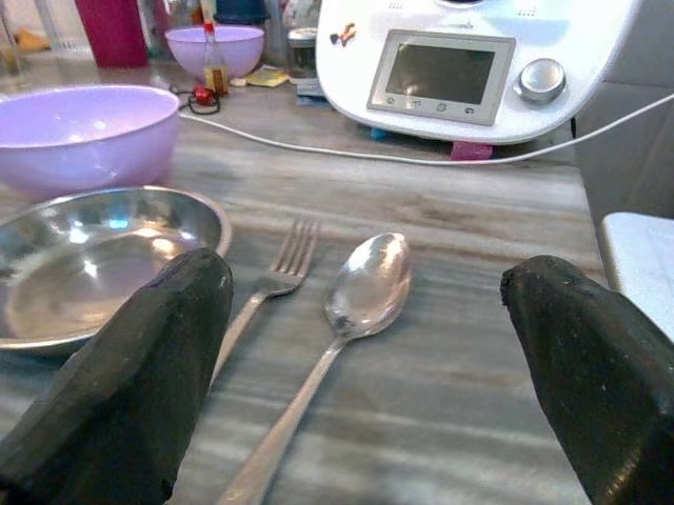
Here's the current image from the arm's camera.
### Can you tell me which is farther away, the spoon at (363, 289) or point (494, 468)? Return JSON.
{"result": "spoon at (363, 289)"}

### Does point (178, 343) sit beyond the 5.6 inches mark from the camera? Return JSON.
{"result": false}

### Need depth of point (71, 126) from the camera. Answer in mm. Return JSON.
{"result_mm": 335}

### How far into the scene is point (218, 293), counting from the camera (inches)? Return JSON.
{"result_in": 3.6}

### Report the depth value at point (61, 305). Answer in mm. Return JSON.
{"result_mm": 214}

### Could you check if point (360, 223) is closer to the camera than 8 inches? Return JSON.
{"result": false}

